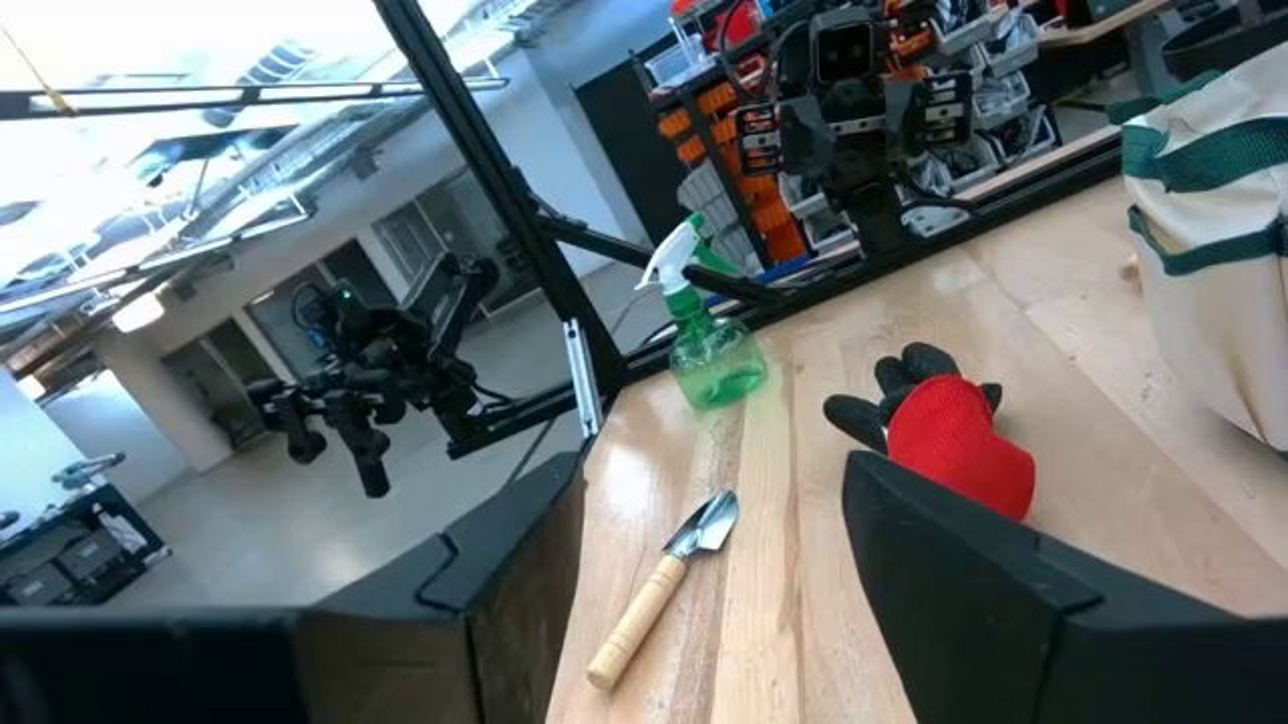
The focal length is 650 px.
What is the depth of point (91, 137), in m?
3.948
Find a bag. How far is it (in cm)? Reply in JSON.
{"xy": [1204, 133], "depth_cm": 25.5}
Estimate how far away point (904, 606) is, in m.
0.085
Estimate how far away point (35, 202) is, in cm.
406.6
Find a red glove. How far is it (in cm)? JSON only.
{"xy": [936, 411], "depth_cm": 33.0}
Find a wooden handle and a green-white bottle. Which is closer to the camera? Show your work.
Wooden handle: pixel (614, 654), depth: about 36.6 cm
Green-white bottle: pixel (717, 360), depth: about 61.8 cm
Compare the depths: 36.6 < 61.8
Answer: wooden handle
